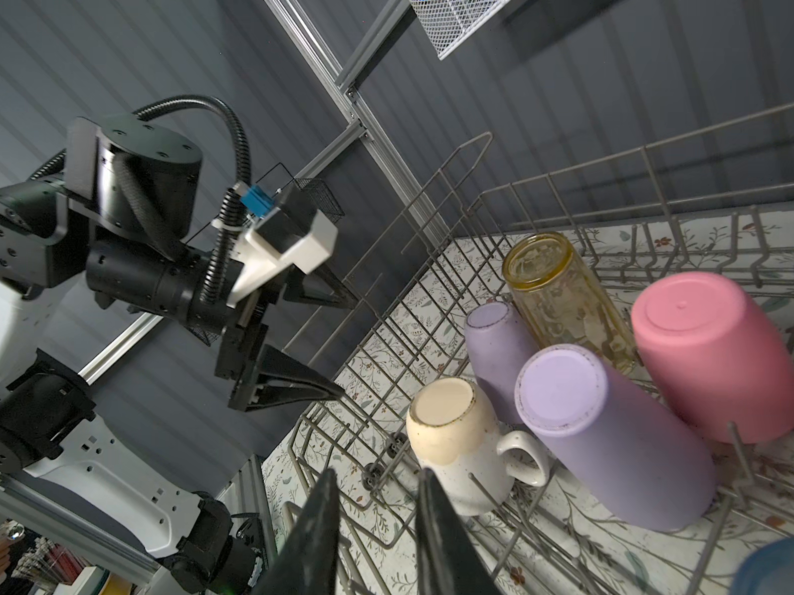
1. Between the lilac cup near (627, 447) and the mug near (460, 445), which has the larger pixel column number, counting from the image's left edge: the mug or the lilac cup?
the lilac cup
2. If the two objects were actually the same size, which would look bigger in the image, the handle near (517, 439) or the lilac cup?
the lilac cup
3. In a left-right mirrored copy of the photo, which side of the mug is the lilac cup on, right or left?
left
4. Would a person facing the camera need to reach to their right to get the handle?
no
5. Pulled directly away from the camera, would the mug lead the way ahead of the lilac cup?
yes
